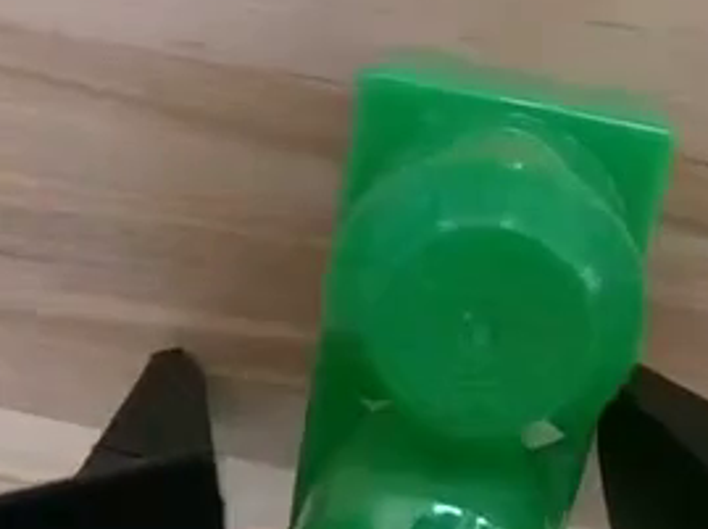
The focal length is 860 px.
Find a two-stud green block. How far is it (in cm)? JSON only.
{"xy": [506, 172], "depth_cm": 7.2}
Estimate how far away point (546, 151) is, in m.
0.08
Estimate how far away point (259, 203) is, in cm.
10.5
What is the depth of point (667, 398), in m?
0.09
